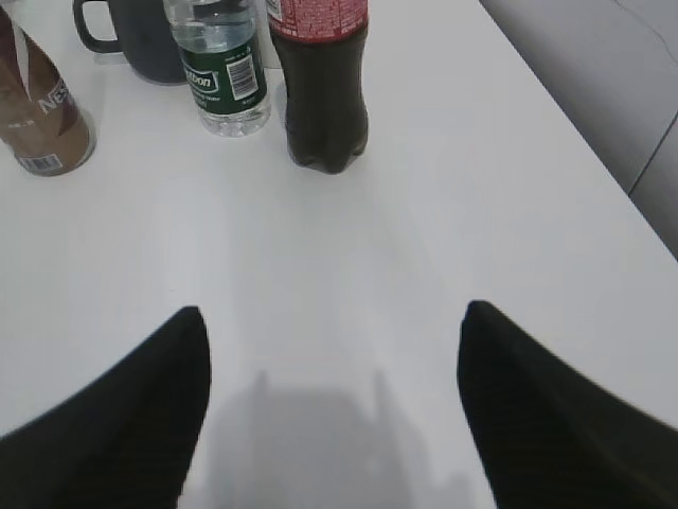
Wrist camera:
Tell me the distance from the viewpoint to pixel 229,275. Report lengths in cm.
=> About 33.1 cm.
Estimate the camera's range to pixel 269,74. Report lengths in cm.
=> About 45.1 cm.
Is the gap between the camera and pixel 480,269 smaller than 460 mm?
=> Yes.
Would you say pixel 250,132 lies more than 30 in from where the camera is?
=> No.
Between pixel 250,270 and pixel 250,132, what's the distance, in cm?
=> About 12.9 cm.
